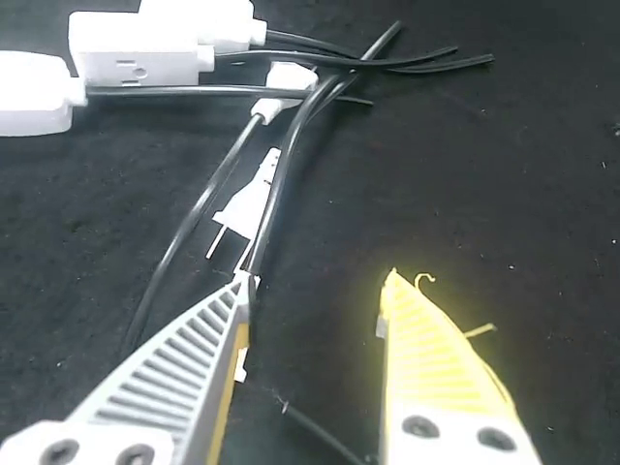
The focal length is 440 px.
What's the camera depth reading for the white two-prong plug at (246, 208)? about 17.3 centimetres
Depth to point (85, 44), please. about 17.0 centimetres
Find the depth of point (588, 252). about 21.3 centimetres
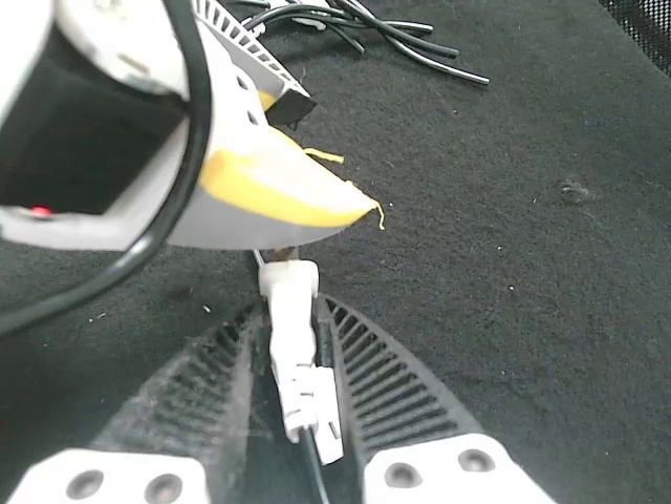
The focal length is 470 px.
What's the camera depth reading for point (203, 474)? about 7.3 centimetres
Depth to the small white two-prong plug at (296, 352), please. about 11.7 centimetres
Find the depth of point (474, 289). about 23.8 centimetres
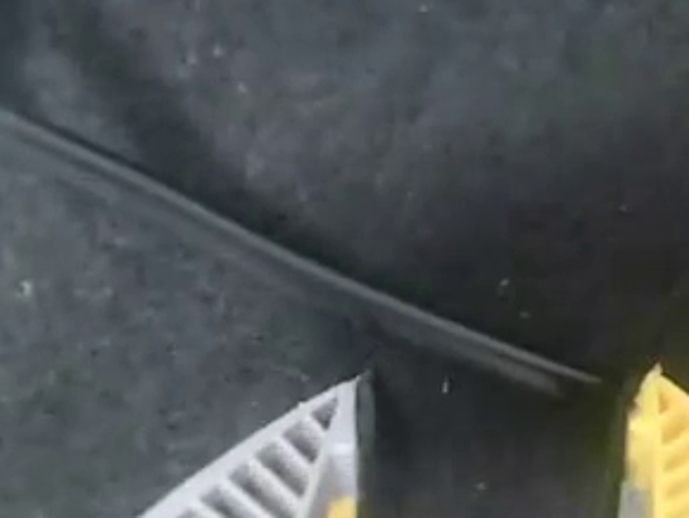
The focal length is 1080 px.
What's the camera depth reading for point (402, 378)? about 11.4 centimetres
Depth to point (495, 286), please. about 10.9 centimetres
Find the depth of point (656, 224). about 10.5 centimetres
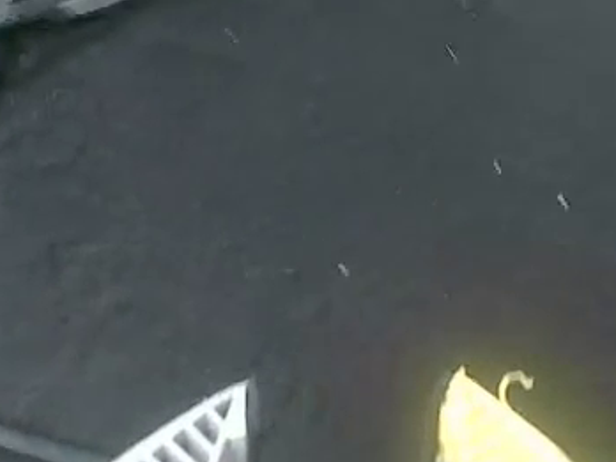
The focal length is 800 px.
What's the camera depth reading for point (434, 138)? about 25.1 centimetres
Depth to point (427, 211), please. about 23.8 centimetres
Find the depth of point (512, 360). about 21.8 centimetres
